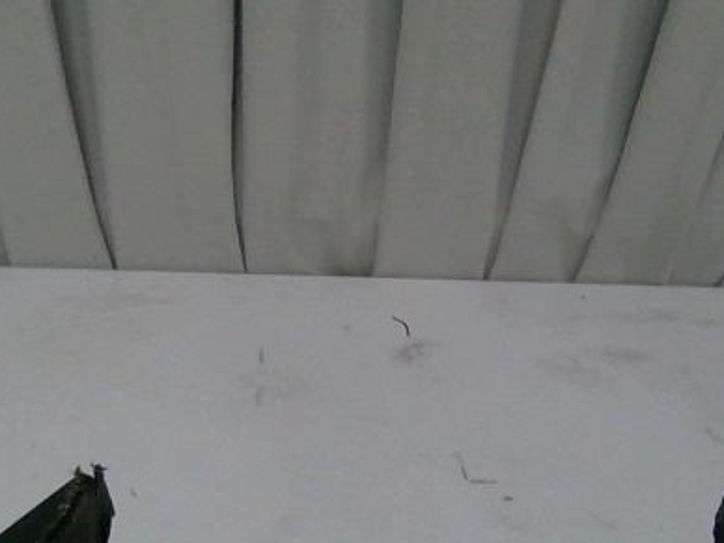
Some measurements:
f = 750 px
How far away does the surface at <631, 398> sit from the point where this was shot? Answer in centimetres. around 56.1 centimeters
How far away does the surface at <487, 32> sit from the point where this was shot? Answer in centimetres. around 58.0 centimeters
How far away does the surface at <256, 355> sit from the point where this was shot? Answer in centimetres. around 58.3 centimeters
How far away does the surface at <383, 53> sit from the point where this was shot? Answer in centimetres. around 59.5 centimeters
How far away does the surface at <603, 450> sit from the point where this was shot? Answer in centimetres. around 50.6 centimeters
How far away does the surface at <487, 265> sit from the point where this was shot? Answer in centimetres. around 71.2 centimeters
